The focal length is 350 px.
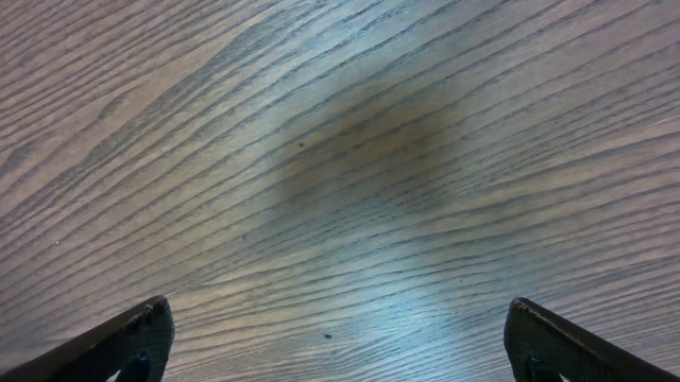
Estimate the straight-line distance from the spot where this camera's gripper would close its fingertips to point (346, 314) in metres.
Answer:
0.12

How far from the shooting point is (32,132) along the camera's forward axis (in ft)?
0.65

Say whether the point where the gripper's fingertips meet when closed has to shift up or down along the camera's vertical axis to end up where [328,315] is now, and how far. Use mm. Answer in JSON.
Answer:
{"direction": "down", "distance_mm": 43}

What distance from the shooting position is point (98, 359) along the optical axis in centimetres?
6.7

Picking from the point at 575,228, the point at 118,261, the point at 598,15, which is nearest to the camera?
the point at 598,15

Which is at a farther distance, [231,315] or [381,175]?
[231,315]

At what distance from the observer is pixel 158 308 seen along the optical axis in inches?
3.47

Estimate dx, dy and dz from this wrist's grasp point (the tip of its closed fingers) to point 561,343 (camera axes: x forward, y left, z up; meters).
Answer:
(-0.023, -0.047, 0.003)

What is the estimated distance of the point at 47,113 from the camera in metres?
0.19

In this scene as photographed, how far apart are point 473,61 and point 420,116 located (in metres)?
0.04

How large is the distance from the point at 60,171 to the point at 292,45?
159 millimetres

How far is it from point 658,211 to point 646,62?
75mm

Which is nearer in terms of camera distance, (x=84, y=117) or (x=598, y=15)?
(x=598, y=15)

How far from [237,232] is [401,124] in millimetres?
111

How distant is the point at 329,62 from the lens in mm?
168

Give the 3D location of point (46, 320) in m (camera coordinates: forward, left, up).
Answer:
(0.240, 0.204, -0.092)

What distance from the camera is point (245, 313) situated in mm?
219

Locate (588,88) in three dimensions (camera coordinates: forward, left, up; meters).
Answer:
(0.159, -0.117, 0.047)

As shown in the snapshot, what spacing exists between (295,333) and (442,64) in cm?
17.9

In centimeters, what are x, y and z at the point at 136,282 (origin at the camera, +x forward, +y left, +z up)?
(22.1, 13.0, -6.0)

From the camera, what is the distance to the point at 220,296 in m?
0.22

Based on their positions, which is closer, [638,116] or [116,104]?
[638,116]

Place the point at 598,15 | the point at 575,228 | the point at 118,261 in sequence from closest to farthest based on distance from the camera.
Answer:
the point at 598,15 → the point at 575,228 → the point at 118,261

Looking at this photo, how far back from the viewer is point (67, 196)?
20.7 centimetres

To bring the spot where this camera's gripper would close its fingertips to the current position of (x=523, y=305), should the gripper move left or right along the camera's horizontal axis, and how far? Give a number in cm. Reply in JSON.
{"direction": "right", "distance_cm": 4.8}

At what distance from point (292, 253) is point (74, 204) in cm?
13.7

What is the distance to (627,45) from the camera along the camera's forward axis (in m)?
0.15
